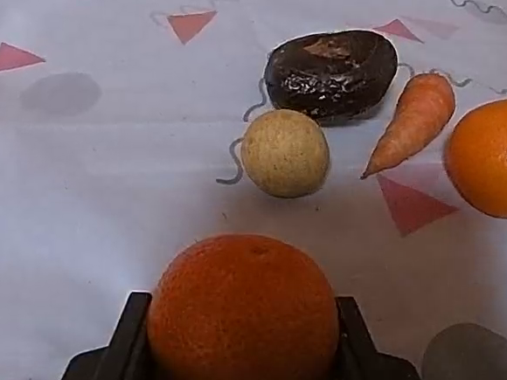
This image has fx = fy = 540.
From the camera's view, which side of the carrot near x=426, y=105 should you push, right or left, to slide it away from the orange near x=241, y=317? -> Left
Would a stick that only spans the distance from the camera to the small yellow fruit near x=285, y=152 be long enough to touch the orange near x=241, y=317 from the camera? -> Yes
Picture this frame reflected across its horizontal center line. On which side of the small yellow fruit near x=285, y=152, right or left, does the carrot land? -> Right
If each object's y is its pixel distance from the top edge of the image, which is nearer zero, the orange near x=241, y=317 or the small yellow fruit near x=285, y=152? -> The small yellow fruit
In top-left-origin pixel coordinates, would checking whether the y of the orange near x=241, y=317 is below the y of the carrot numerically return true? -> No
